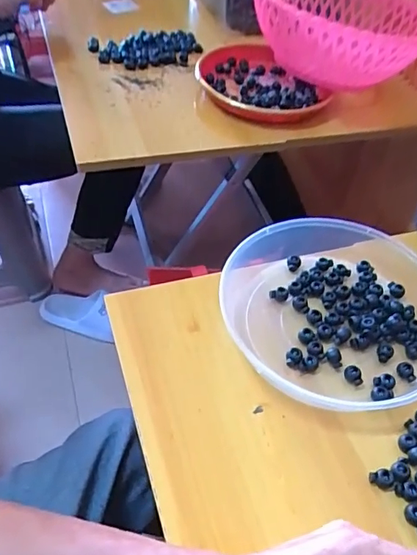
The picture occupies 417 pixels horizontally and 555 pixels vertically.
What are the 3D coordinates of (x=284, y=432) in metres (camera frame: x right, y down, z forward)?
(0.066, 0.136, 0.410)

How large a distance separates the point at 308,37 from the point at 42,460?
0.689m

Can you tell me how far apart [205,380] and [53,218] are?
1074mm

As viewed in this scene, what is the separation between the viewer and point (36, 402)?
1100mm

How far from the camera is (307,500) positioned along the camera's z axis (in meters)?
0.376

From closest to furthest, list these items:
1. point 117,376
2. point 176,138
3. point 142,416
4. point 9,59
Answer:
point 142,416, point 176,138, point 117,376, point 9,59

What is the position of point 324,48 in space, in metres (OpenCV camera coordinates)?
(0.170, -0.331, 0.723)

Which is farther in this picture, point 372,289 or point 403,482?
point 372,289

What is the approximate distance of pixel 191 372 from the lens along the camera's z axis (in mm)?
447

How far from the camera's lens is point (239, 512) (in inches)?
14.62

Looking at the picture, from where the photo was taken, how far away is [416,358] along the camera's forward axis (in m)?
0.460

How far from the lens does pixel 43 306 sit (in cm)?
110.9

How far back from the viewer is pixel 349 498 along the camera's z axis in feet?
1.227

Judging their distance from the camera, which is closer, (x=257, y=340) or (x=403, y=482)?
(x=403, y=482)

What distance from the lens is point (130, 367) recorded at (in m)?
0.446

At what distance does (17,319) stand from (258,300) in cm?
77.7

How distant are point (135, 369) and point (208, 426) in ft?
0.289

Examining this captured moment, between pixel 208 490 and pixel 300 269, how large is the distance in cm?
25.6

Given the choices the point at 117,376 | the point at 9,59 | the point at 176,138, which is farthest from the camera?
the point at 9,59

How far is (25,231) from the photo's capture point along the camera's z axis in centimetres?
111.0

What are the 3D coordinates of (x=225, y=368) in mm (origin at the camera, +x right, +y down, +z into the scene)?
(16, 86, 447)

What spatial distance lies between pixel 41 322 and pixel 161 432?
774 millimetres

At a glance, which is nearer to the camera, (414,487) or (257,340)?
(414,487)
